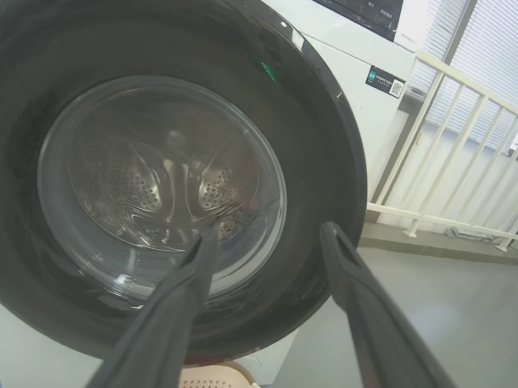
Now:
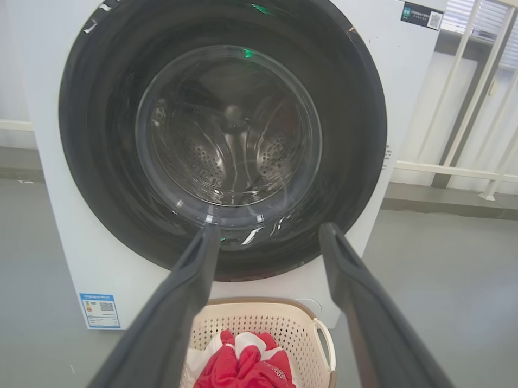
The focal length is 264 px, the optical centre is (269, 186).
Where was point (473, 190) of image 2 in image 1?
[398, 226]
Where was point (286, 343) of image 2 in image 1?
out of view
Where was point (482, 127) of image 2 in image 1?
[409, 171]
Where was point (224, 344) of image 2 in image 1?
out of view
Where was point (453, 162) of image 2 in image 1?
[383, 201]
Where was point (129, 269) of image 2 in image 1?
[20, 333]
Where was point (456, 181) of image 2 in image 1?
[385, 218]
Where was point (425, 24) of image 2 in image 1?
[387, 91]
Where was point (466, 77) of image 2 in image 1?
[398, 126]
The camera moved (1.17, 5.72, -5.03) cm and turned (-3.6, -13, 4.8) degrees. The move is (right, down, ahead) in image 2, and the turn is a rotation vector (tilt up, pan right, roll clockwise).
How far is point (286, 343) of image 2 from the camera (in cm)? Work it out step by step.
Match in image 1: out of view, so can't triangulate
Depth by eye ~ 57.1 cm
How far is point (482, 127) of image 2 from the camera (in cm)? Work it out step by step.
Match in image 1: (409, 171)
Lens distortion: too large to triangulate
Depth by eye ~ 141.8 cm
